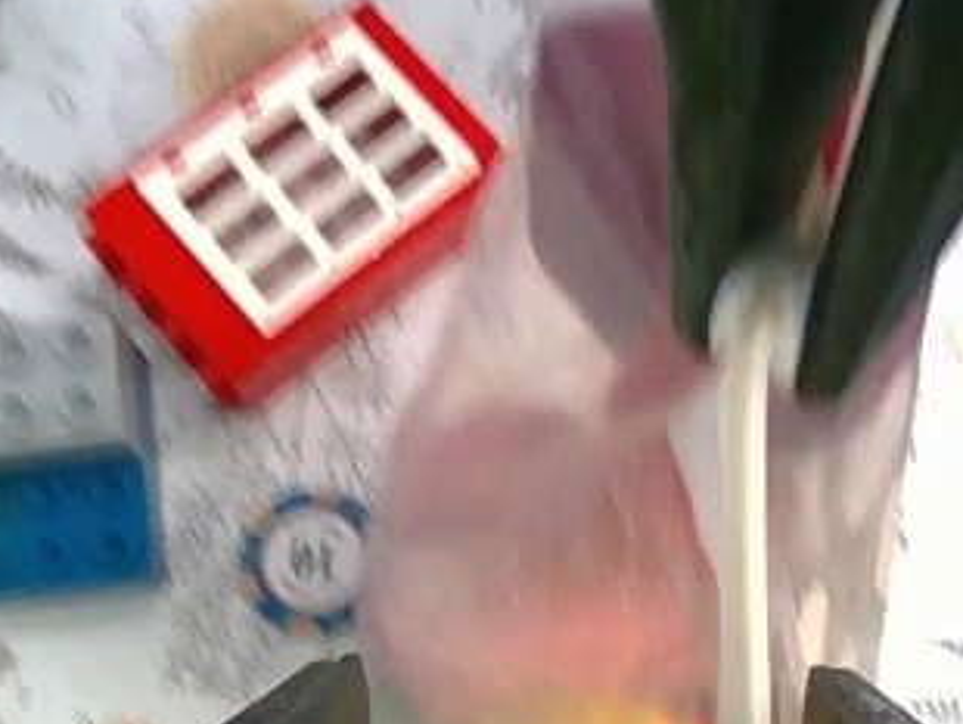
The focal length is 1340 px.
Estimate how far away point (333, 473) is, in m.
0.368
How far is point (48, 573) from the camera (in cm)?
33.7
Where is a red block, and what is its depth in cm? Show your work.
Position in the image: (287, 215)
Endpoints: (150, 320), (446, 88)
Apparent size = √((446 - 150)² + (320 - 88)²) = 376 px
Physical size ≈ 9.9 cm
Depth = focal length · physical size / apparent size = 1340 · 9.9 / 376 = 35.3 cm
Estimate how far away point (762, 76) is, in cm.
10.7
